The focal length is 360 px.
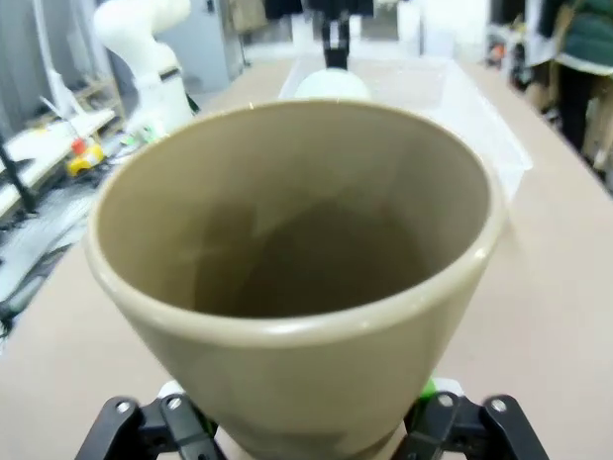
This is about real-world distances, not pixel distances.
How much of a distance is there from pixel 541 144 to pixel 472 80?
29.3 cm

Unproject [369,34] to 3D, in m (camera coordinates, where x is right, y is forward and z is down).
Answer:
(0.676, 3.458, -2.125)

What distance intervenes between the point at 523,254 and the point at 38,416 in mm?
398

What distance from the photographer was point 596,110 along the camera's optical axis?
5.147 ft

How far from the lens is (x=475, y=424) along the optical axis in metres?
0.08

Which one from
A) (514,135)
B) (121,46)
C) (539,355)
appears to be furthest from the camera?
(121,46)

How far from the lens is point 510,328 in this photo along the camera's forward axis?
0.21 metres

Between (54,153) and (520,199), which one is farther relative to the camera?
(54,153)

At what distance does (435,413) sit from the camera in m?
0.09

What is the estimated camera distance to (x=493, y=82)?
617 millimetres

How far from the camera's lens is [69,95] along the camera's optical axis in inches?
35.13

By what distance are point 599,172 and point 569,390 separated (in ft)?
7.35

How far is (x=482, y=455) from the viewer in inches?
3.17

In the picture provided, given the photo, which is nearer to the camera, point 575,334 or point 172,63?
point 575,334

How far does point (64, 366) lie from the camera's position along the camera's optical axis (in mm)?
216

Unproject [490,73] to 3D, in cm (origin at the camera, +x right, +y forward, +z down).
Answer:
(40.4, 67.2, -35.0)

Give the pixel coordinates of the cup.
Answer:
(300, 293)

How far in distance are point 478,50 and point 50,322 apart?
14.263ft
